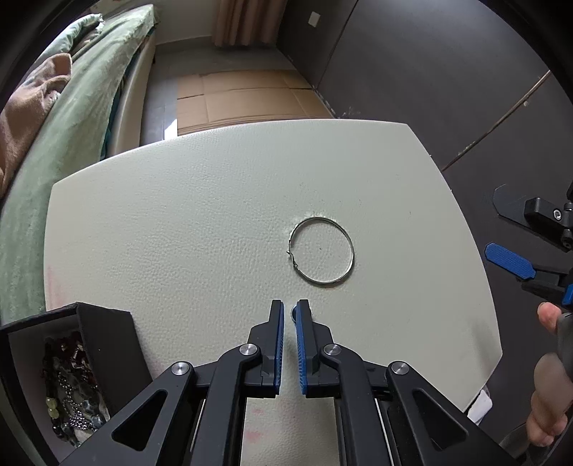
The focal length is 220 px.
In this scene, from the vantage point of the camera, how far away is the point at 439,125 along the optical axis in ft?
1.474

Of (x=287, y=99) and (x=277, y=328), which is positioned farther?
(x=287, y=99)

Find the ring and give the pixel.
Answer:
[293,312]

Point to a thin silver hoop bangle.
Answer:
(321,250)

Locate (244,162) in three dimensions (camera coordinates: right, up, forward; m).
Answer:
(-0.035, 0.069, 0.164)

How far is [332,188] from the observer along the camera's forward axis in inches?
6.94

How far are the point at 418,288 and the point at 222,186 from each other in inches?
7.15

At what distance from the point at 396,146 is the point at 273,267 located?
0.207 m

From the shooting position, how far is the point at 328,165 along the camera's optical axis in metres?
0.184

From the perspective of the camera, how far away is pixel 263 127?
182 millimetres

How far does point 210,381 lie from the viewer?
66 mm

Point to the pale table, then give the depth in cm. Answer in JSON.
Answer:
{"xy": [179, 215], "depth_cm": 13.9}

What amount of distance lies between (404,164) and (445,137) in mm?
454

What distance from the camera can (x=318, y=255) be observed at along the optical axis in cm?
15.5

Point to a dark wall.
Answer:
[429,71]

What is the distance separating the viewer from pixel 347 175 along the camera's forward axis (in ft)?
0.607

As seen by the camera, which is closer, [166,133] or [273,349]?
[273,349]

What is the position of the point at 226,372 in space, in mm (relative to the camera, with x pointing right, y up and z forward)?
(-21, -42, 65)

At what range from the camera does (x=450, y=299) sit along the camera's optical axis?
17.3 cm

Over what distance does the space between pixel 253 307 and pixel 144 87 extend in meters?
0.973

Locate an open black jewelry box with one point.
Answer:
[71,362]

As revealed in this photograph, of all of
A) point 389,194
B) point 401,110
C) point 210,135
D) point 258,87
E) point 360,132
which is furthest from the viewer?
point 258,87
